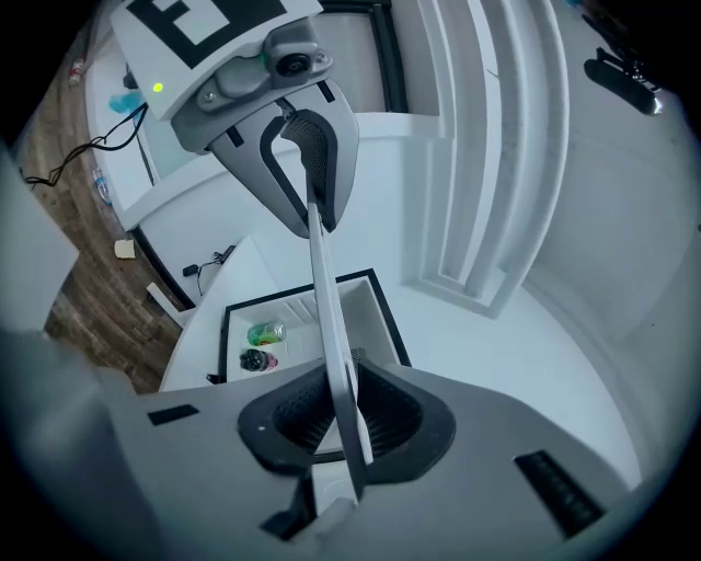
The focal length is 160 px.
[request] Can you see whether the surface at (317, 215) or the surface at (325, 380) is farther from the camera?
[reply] surface at (317, 215)
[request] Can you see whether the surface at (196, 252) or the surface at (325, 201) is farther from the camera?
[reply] surface at (196, 252)
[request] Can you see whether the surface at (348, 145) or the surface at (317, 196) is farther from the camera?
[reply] surface at (317, 196)
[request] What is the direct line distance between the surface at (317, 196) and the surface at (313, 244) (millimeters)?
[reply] 46
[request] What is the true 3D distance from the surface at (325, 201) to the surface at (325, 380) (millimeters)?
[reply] 125
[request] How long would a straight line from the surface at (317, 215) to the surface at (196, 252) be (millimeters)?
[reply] 966
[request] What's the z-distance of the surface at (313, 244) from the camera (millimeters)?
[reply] 115
